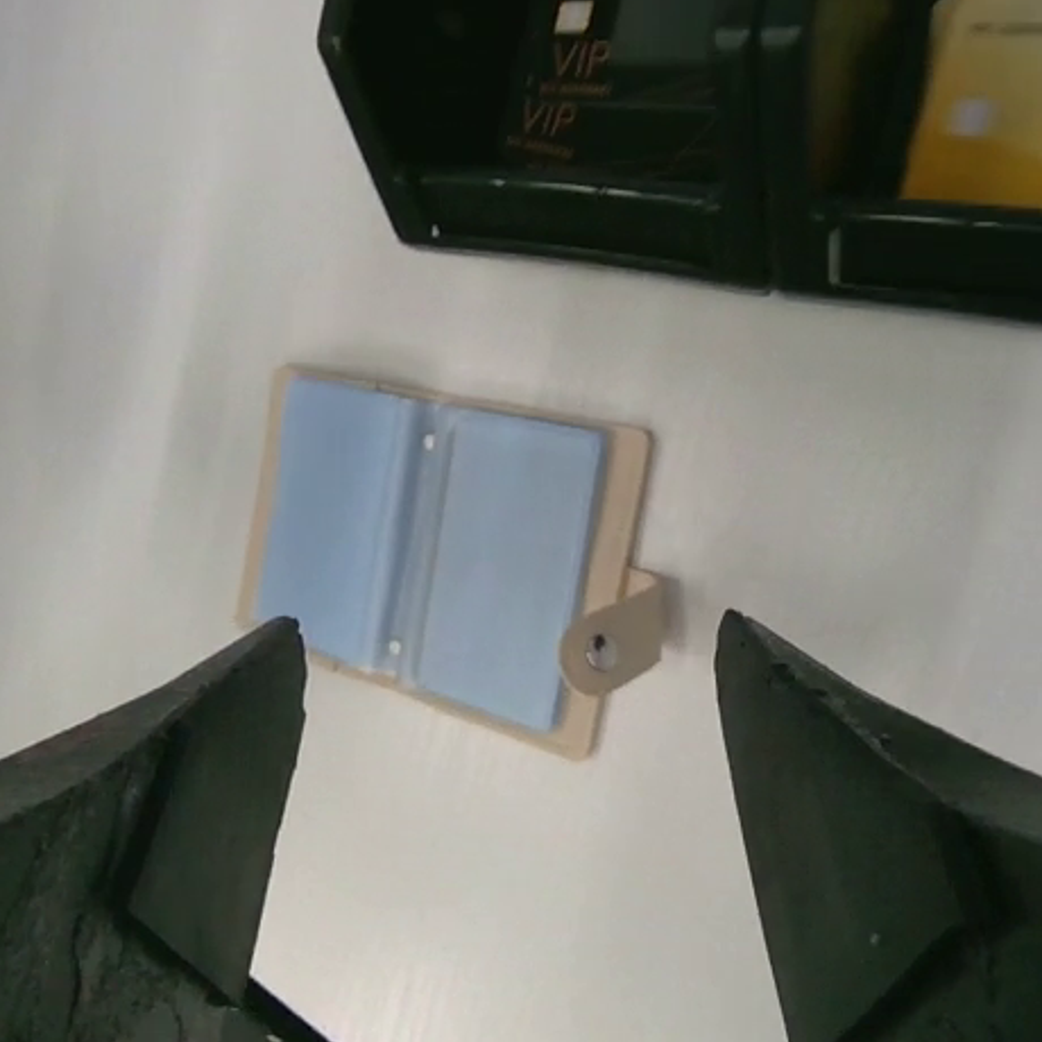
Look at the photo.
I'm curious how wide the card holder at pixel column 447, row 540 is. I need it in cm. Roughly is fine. 10 cm
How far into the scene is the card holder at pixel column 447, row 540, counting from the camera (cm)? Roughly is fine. 30 cm
